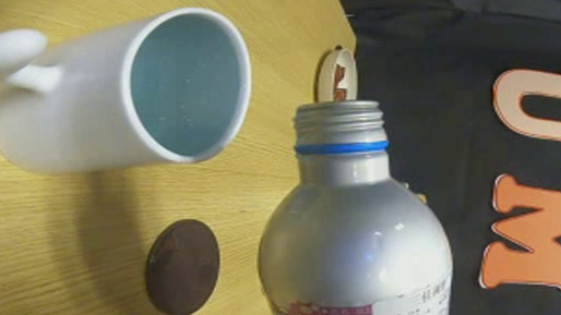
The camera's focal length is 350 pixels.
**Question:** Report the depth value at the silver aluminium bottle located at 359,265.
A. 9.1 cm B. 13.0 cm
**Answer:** A

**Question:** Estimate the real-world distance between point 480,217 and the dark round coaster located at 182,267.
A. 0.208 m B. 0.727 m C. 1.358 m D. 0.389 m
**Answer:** B

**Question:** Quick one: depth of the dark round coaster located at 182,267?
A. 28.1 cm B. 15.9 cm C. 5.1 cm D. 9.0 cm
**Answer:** A

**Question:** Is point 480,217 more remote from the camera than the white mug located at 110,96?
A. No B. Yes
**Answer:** B

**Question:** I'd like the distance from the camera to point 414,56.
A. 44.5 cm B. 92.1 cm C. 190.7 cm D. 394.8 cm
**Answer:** B

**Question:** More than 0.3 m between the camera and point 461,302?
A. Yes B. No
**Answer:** A

